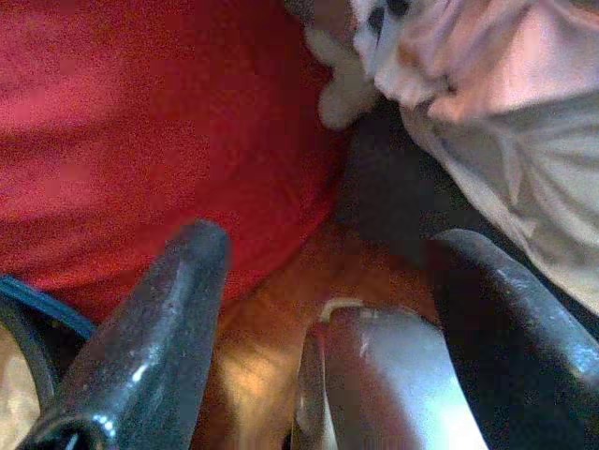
Operator: Estimate the real-world distance between the point at (230, 116) and the point at (75, 67). Answer in m.
Robot: 0.145 meters or so.
Operator: Estimate the real-world distance between the point at (323, 119) and the point at (165, 175). Answer in m.
Robot: 0.262 meters or so.
Operator: Estimate the real-world distance between the point at (289, 196) and the point at (86, 184). Answer in m.
Robot: 0.259 meters or so.
Operator: What depth would a depth sensor at the camera report for the point at (289, 196)? Answer in m.
Robot: Maybe 0.479 meters.
Operator: Give me the depth of the point at (230, 116). Answer in m.
Robot: I'd estimate 0.339 meters.
Operator: What depth would a depth sensor at the camera report for the point at (199, 182)? Answer in m.
Robot: Roughly 0.342 meters from the viewpoint.
Operator: Let me know the depth of the point at (75, 67). Answer in m.
Robot: Depth: 0.209 meters.
Operator: I need to know: is the point at (86, 184) over 0.11 meters from the camera?
Robot: yes
